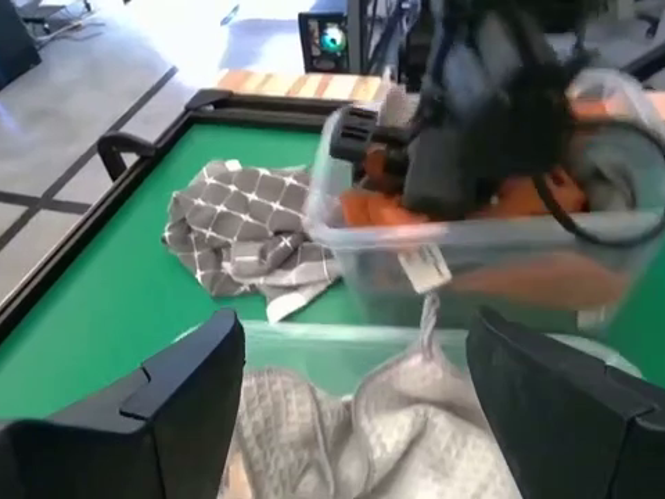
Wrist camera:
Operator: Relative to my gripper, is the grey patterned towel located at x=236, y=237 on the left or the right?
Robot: left
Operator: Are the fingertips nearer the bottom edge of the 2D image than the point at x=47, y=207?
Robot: yes
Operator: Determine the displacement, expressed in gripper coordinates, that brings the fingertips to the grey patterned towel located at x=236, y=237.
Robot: 0.094 meters left; 0.093 meters down; 0.360 meters forward
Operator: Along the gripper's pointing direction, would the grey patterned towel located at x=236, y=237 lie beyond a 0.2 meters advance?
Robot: yes
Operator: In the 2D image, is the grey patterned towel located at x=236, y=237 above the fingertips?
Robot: yes
